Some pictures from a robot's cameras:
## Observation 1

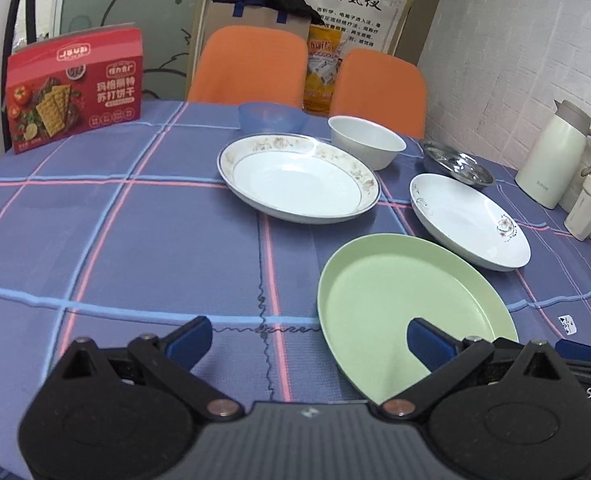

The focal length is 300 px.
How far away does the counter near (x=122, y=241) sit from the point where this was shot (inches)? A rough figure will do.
about 9 inches

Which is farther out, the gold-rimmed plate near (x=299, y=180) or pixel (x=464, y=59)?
pixel (x=464, y=59)

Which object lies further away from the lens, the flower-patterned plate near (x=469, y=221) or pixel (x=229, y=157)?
the flower-patterned plate near (x=469, y=221)

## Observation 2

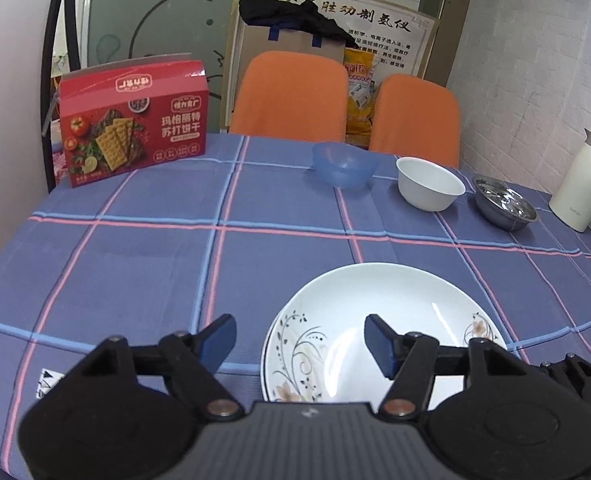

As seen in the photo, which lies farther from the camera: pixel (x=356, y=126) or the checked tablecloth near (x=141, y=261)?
pixel (x=356, y=126)

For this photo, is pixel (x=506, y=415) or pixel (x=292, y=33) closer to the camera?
pixel (x=506, y=415)

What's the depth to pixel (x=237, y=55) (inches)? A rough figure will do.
about 43 inches

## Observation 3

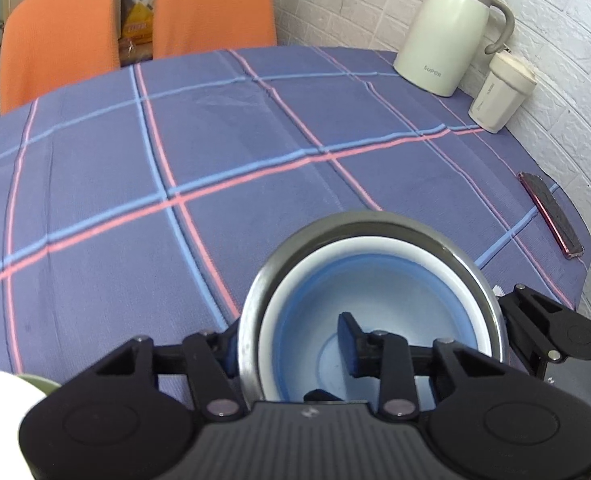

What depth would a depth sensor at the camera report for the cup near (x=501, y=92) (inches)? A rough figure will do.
about 14 inches

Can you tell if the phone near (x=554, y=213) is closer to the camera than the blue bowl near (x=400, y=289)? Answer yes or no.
no

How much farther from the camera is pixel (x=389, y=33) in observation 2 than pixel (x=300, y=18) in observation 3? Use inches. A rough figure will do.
11 inches

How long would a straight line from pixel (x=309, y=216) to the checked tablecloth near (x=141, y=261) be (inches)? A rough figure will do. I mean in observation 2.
about 8 inches

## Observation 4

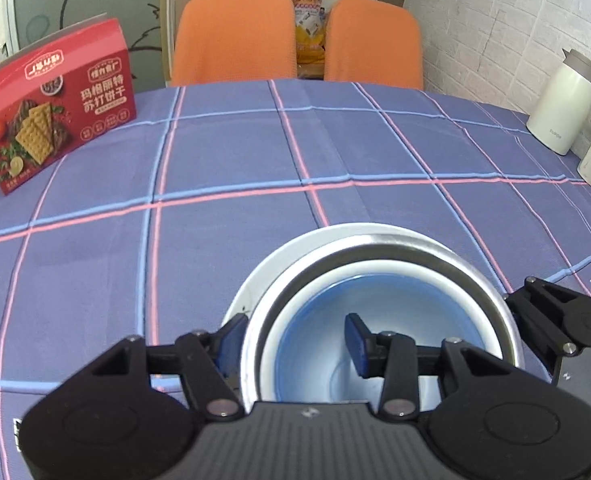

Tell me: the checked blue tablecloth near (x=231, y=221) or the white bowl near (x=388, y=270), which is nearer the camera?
the white bowl

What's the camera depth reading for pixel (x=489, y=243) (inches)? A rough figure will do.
about 10 inches

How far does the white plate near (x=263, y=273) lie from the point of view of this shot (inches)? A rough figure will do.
about 6 inches

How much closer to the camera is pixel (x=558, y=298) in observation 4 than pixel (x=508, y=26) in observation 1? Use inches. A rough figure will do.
20 inches

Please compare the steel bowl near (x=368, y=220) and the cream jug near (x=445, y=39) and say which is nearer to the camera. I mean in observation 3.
the steel bowl

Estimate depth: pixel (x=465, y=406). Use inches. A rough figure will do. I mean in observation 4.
about 2 inches

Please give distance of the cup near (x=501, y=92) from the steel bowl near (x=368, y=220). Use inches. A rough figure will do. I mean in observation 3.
about 17 inches

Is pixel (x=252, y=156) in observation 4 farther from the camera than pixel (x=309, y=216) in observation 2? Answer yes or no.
no

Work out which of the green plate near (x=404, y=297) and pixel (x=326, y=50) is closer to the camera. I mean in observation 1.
the green plate near (x=404, y=297)

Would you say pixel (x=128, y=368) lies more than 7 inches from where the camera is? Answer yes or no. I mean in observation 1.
no

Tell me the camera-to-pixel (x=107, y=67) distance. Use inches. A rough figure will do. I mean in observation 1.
about 12 inches

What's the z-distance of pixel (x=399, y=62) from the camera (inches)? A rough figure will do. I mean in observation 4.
about 33 inches

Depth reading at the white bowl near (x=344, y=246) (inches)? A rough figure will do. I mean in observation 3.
about 6 inches

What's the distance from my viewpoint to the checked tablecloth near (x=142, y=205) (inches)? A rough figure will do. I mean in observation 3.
about 8 inches

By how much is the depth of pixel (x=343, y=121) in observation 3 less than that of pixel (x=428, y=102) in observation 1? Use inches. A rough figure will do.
33 inches

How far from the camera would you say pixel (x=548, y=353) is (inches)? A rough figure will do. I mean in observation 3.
about 4 inches

